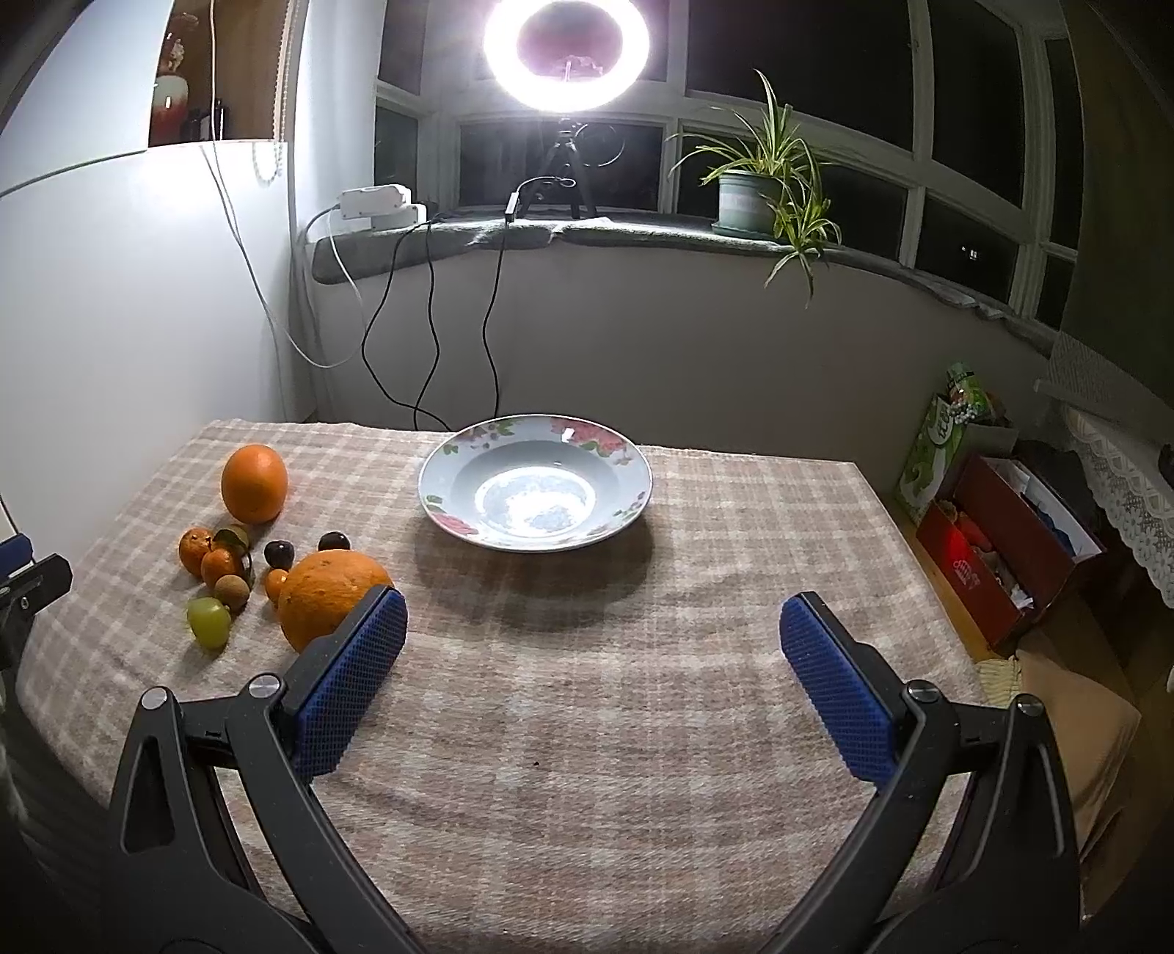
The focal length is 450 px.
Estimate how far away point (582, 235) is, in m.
0.59
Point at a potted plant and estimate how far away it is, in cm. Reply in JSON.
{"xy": [768, 194], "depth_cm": 57.1}
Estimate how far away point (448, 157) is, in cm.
112.3
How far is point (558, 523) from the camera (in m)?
0.34
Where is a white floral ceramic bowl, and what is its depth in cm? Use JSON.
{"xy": [532, 481], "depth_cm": 37.7}
